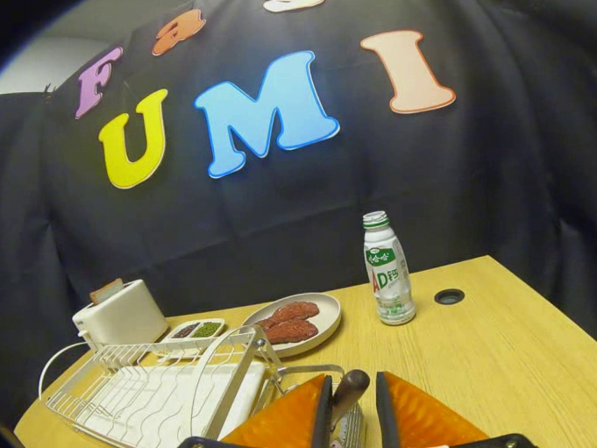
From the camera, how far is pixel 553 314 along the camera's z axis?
0.857ft

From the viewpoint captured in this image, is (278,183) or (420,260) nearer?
(420,260)

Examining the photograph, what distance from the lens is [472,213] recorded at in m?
0.57

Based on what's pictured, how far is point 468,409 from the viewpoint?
0.591 feet

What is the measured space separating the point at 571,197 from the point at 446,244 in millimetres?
363

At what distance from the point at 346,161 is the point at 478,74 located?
0.44 meters

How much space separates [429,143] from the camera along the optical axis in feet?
1.89

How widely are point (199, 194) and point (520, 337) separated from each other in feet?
2.49

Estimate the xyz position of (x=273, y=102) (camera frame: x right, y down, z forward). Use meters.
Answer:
(-0.075, -0.342, 0.646)

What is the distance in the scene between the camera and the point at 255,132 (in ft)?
2.19

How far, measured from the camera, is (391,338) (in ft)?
1.19

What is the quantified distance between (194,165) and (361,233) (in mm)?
478

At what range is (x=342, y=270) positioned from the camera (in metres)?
0.66

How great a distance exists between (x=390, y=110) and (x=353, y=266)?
1.401ft

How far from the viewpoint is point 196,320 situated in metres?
0.63

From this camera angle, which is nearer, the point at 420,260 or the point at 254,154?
the point at 420,260

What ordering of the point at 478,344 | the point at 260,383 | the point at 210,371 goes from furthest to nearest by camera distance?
the point at 210,371
the point at 260,383
the point at 478,344

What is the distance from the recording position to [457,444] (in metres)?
0.05

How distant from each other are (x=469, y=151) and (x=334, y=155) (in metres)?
0.31

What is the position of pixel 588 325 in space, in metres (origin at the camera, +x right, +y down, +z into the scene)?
(0.708, 0.261, 0.387)

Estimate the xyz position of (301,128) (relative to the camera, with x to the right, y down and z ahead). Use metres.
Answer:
(-0.002, -0.255, 0.637)

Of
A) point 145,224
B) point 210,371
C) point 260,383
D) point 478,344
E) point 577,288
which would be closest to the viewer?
point 478,344

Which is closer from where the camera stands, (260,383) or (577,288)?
(260,383)
